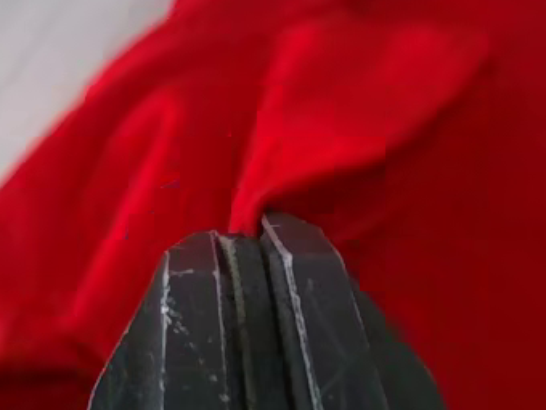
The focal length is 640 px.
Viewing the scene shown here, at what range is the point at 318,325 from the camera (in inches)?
2.58

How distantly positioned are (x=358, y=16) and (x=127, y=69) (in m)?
0.071

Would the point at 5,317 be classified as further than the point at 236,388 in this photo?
Yes

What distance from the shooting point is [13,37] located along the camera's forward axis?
0.243 metres

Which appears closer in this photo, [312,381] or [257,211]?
[312,381]

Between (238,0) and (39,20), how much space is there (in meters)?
0.106

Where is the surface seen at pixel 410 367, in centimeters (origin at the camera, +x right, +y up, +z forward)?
(1.3, -1.6, 6.5)

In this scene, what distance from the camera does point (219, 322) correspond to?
6.5 cm

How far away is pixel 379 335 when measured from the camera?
67mm

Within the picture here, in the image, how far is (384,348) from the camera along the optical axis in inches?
2.58

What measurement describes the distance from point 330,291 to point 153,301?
1.9 cm

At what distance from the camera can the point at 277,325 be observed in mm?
69

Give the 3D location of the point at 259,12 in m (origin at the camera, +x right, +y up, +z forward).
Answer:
(-0.004, 0.056, 0.187)

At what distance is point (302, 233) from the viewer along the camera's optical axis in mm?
82

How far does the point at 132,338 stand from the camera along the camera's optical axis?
0.212 feet

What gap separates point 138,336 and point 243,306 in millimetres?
12

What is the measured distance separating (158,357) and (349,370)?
0.018 meters

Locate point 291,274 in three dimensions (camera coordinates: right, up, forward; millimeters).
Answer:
(2, -8, 71)

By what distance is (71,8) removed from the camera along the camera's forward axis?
252 millimetres

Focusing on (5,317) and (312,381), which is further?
(5,317)

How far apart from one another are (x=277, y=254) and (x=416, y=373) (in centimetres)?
2.1
